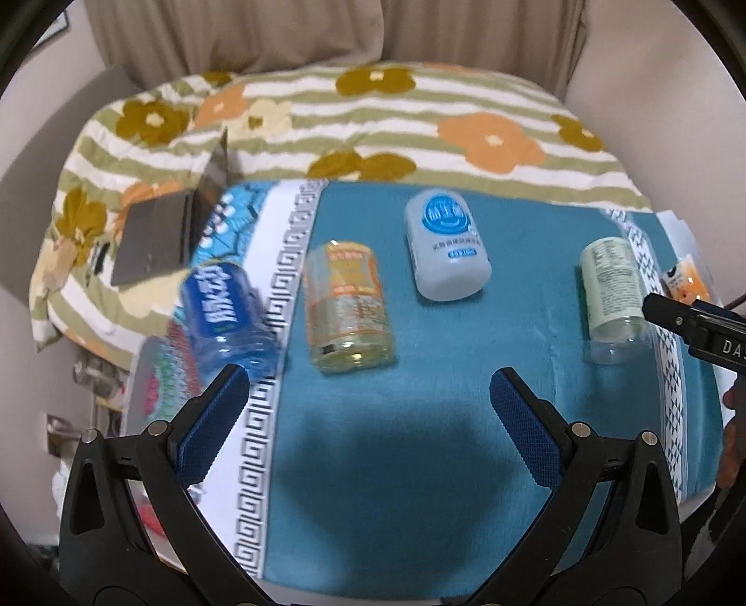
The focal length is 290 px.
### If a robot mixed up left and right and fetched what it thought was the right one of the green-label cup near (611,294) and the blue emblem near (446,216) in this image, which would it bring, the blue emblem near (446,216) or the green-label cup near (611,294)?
the blue emblem

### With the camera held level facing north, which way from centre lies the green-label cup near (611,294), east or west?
east

